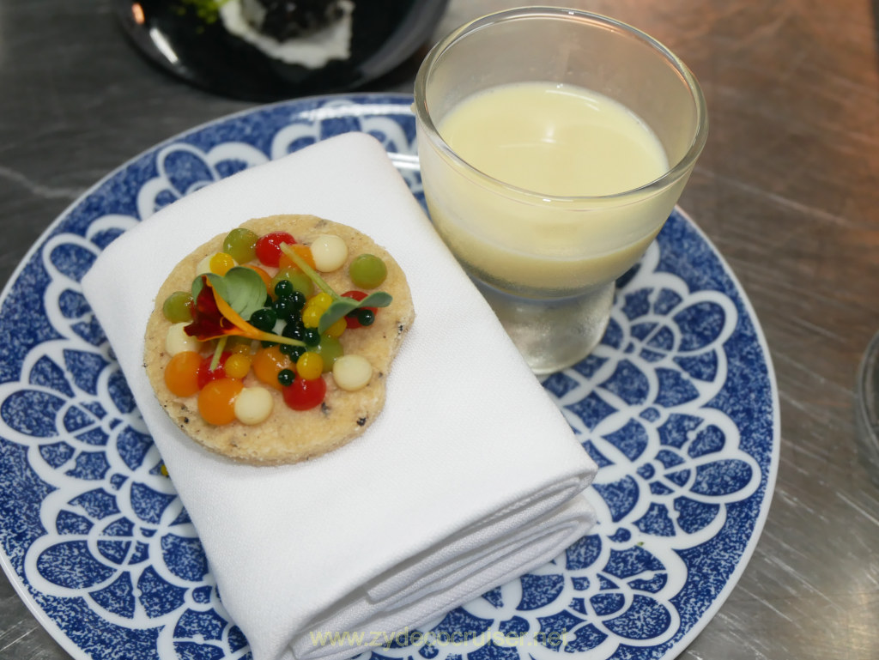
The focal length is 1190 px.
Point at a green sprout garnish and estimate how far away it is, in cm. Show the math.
Pixel: (337, 299)
Endpoints: (281, 248), (387, 305)
Size in the image = √((387 − 281)² + (305 − 248)²) = 120 px
True size ≈ 2.6 cm
Depth = focal length × true size ÷ size in the image = 1190 × 2.6 ÷ 120 = 25.8 cm
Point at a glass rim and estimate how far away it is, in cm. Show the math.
Pixel: (584, 16)
Endpoints: (418, 69), (706, 130)
Size in the image = √((706 − 418)² + (130 − 69)²) = 294 px
True size ≈ 7.3 cm
Depth = focal length × true size ÷ size in the image = 1190 × 7.3 ÷ 294 = 29.5 cm
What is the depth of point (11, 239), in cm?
36.3
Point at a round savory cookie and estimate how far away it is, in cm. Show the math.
Pixel: (284, 418)
Endpoints: (186, 432), (403, 273)
Size in the image = √((403 − 186)² + (432 − 273)²) = 269 px
True size ≈ 5.9 cm
Depth = focal length × true size ÷ size in the image = 1190 × 5.9 ÷ 269 = 26.1 cm
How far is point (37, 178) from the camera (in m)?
0.38
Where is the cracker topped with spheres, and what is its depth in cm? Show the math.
Pixel: (279, 338)
Endpoints: (162, 407), (397, 264)
Size in the image = √((397 − 162)² + (407 − 264)²) = 275 px
True size ≈ 6.0 cm
Depth = focal length × true size ÷ size in the image = 1190 × 6.0 ÷ 275 = 26.0 cm
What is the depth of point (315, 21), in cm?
39.8
